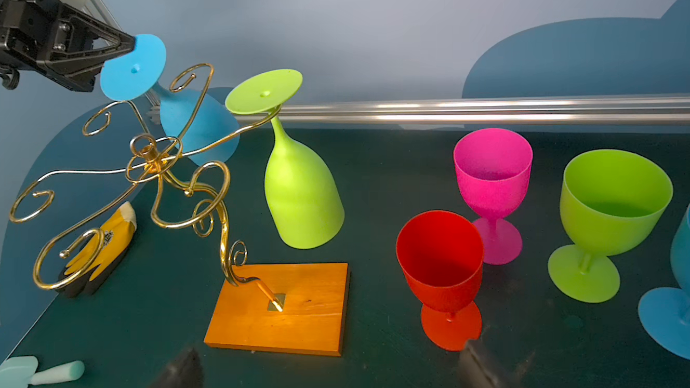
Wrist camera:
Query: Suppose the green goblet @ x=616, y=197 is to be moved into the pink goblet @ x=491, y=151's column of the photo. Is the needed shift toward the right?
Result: no
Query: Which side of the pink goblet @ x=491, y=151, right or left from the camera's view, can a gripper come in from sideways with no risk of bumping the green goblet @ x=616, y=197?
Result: left
